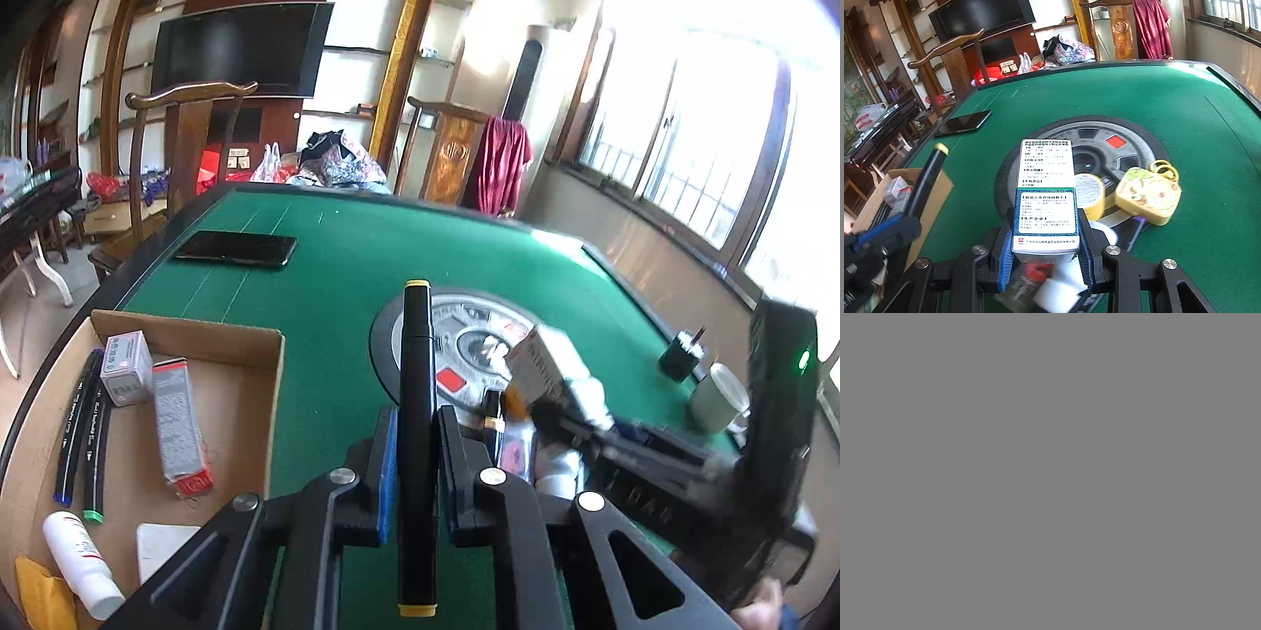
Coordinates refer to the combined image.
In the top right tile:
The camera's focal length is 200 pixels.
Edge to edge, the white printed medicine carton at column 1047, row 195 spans 3.3 centimeters.
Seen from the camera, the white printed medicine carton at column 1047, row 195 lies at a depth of 10.5 centimeters.
